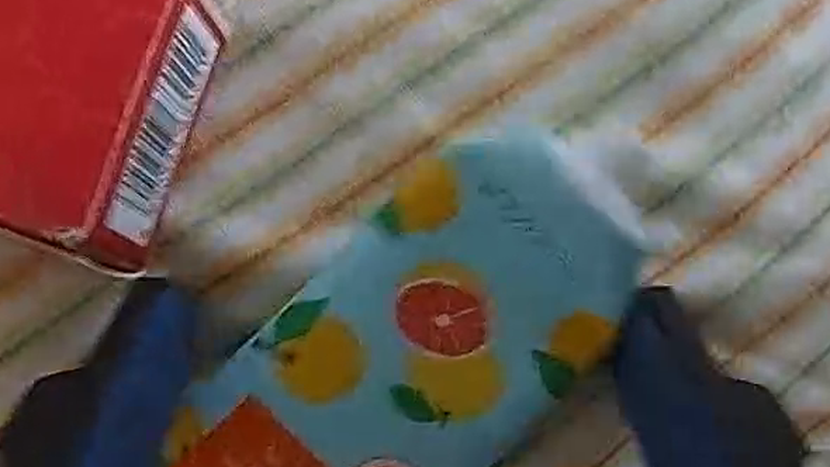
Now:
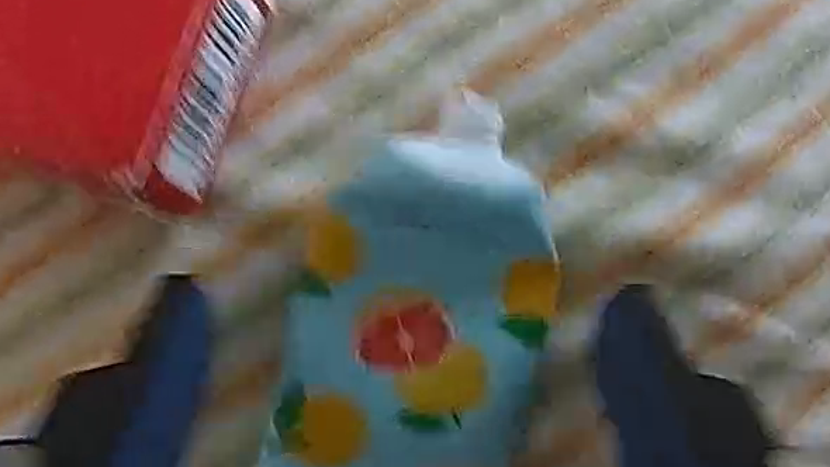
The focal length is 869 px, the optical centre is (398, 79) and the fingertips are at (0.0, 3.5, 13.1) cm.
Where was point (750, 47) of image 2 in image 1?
[738, 77]
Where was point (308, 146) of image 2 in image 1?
[270, 183]
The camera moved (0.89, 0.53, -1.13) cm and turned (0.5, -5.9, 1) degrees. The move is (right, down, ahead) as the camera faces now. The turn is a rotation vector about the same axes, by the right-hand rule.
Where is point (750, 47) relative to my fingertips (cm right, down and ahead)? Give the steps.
In image 1: (738, 77)
Lens distortion: large, but it mostly cancels out here
With the camera's turn undone = (738, 77) rotated by (-0.5, 5.9, -1) degrees = (846, 78)
Parallax in x = 846 − 750 = 96 px
Pixels from centre = 846 − 398 = 448 px
Depth = (focal length × move right − pixels from centre × move ahead) ÷ parallax = (869 × 0.89 − 448 × (-1.13)) ÷ 96 = (773.41 − (-506.24)) ÷ 96 = 1279.65 ÷ 96 = 13.3 cm
Right of the camera ≈ 5.7 cm
Down from the camera ≈ -0.5 cm
Offset = (right, down, depth) − fingertips = (5.7, -0.5, 13.3) − (0.0, 3.5, 13.1) = (5.7, -4.0, 0.2) cm
Between the fingers? no
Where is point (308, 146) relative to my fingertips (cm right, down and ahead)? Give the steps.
In image 1: (270, 183)
Lens distortion: small
With the camera's turn undone = (270, 183) rotated by (-0.5, 5.9, -1) degrees = (362, 191)
Parallax in x = 362 − 308 = 54 px
Pixels from centre = 362 − 398 = -36 px
Depth = (focal length × move right − pixels from centre × move ahead) ÷ parallax = (869 × 0.89 − (-36) × (-1.13)) ÷ 54 = (773.41 − 40.68) ÷ 54 = 732.73 ÷ 54 = 13.6 cm
Right of the camera = (x − centre x) × depth ÷ focal length = (308 − 398) × 13.6 ÷ 869 = -1.4 cm
Down from the camera = (y − centre y) × depth ÷ focal length = (146 − 79) × 13.6 ÷ 869 = 1.0 cm
Offset = (right, down, depth) − fingertips = (-1.4, 1.0, 13.6) − (0.0, 3.5, 13.1) = (-1.4, -2.5, 0.5) cm
Between the fingers? no
